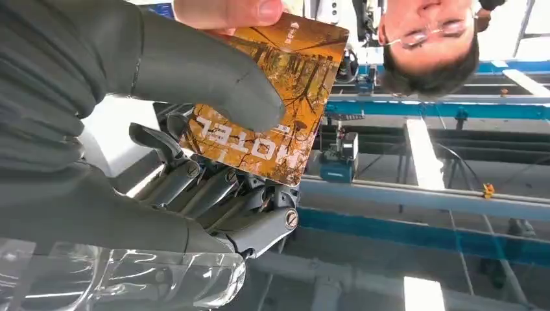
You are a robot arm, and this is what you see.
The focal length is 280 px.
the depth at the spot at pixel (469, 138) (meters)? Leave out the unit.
2.819
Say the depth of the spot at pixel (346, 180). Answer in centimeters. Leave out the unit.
219.8
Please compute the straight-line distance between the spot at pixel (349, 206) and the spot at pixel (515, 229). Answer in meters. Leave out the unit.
1.249
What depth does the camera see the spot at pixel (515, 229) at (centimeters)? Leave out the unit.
213.8
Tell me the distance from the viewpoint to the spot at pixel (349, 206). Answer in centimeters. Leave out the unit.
237.4
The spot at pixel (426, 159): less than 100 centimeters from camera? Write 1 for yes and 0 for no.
0
